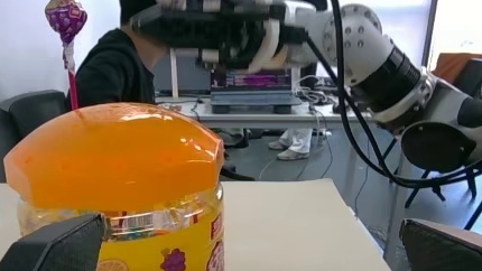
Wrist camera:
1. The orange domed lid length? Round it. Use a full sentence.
Judging from the image, the orange domed lid is about 14cm long.
